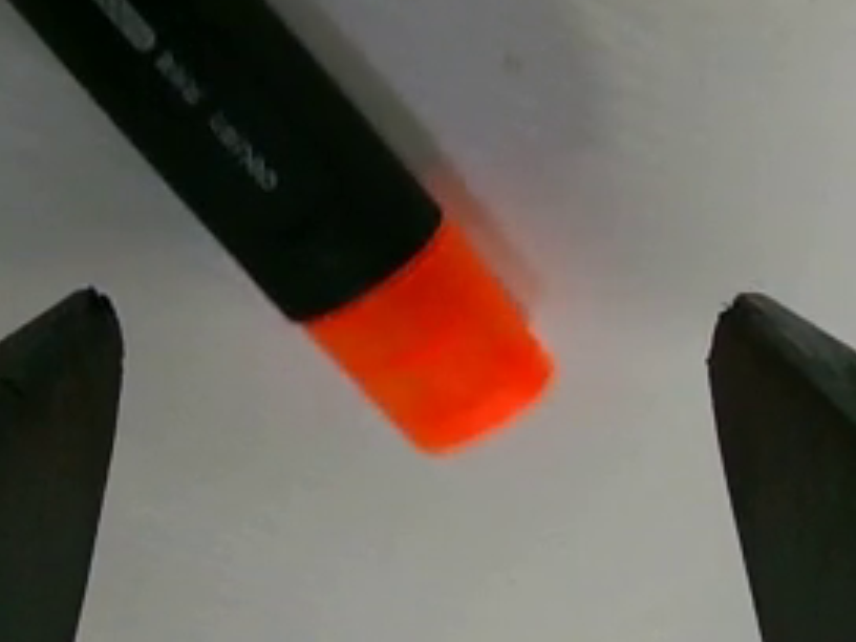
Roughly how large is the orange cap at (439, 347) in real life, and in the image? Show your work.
Real size ≈ 2.4 cm
Edges: (372, 397), (509, 297)
Apparent size = √((509 - 372)² + (397 - 297)²) = 170 px
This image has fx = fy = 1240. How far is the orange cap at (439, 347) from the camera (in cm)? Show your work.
Depth = focal length × real size / apparent size = 1240 × 2.4 / 170 = 17.5 cm
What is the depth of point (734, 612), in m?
0.229
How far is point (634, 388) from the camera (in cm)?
20.1
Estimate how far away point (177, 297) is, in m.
0.185
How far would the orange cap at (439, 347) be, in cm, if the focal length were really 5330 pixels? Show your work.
Depth = focal length × real size / apparent size = 5330 × 2.4 / 170 = 75.2 cm
